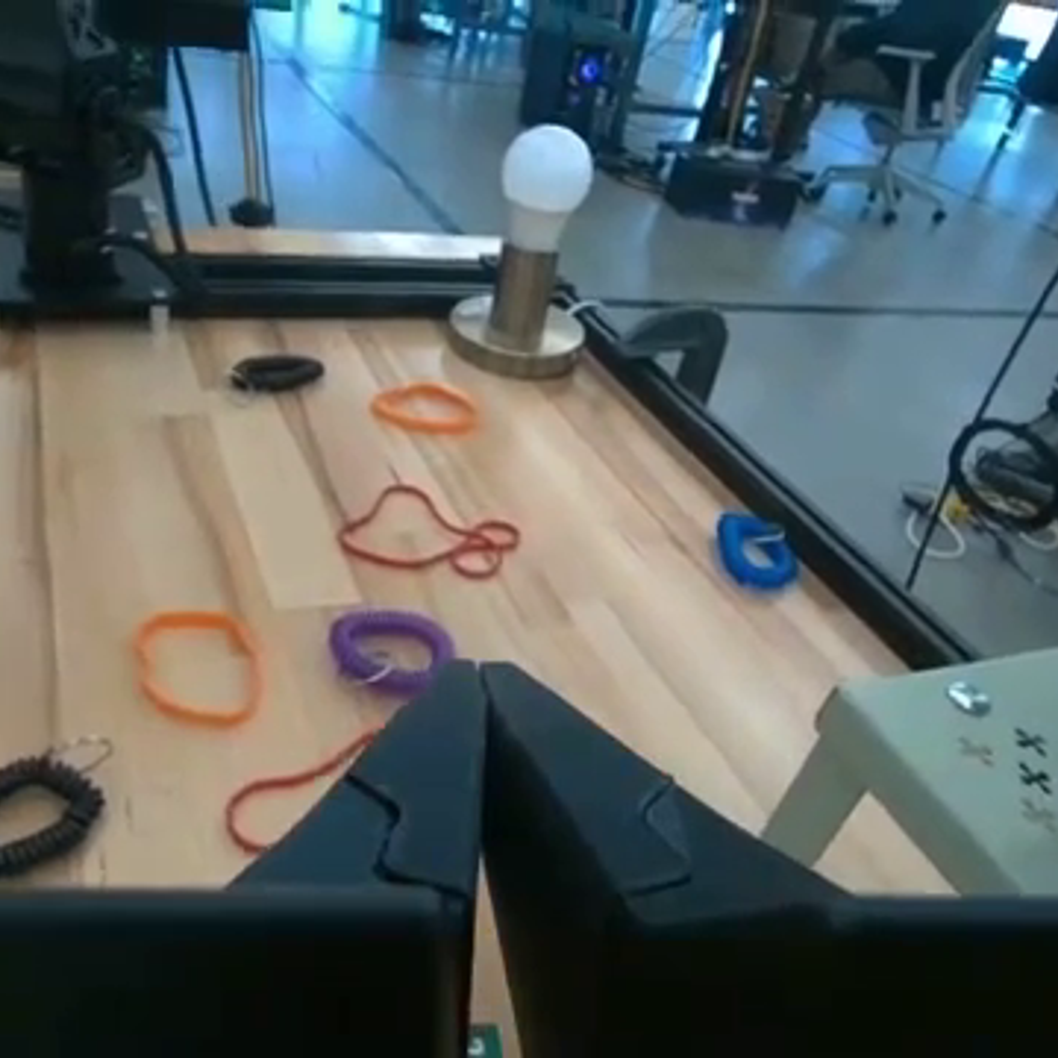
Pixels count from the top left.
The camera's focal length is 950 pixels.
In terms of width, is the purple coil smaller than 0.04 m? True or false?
False.

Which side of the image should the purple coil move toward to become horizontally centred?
Right.

